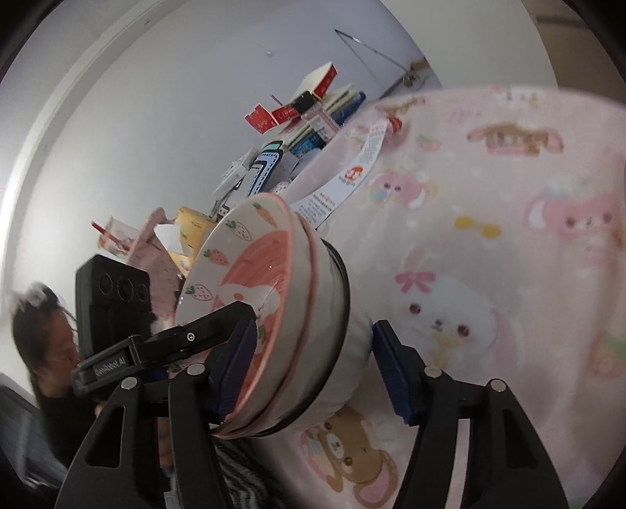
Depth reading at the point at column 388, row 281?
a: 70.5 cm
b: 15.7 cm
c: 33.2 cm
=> b
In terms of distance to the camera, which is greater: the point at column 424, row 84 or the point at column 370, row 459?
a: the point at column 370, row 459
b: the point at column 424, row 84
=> b
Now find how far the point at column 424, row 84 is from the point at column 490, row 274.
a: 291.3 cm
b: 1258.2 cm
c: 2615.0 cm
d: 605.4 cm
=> a
